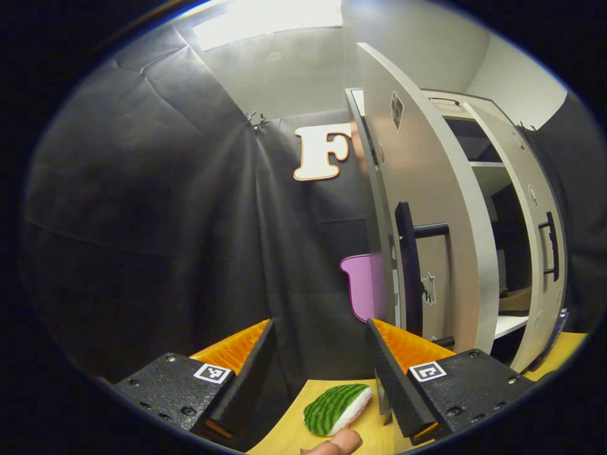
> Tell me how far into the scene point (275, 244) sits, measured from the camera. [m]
approx. 0.746 meters
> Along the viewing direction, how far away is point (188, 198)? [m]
approx. 0.410 meters
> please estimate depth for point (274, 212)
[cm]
approx. 76.7 centimeters
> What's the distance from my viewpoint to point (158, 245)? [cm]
approx. 30.9 centimeters
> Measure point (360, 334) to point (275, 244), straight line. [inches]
approx. 19.9 inches
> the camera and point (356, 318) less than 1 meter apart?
yes
